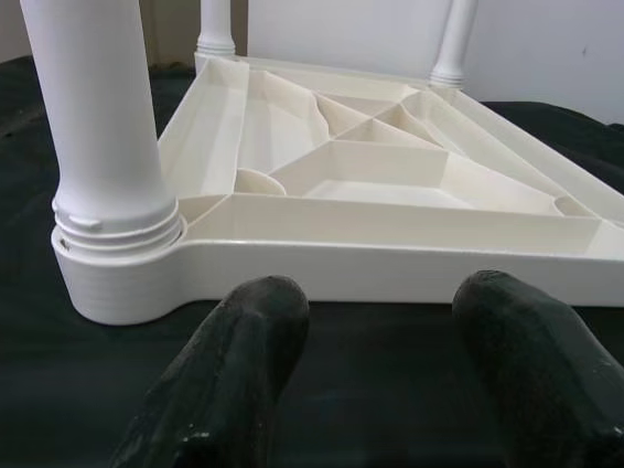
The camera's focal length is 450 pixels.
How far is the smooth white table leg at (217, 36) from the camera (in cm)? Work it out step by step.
True span ≈ 3.9 cm
Endpoints: (200, 36), (230, 36)
Span in the image = 230 − 200 = 30 px
Distance from the camera = focal length × true span ÷ span in the image = 450 × 3.9 ÷ 30 = 58.5 cm
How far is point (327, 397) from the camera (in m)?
0.179
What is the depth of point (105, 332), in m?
0.188
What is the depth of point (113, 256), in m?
0.177
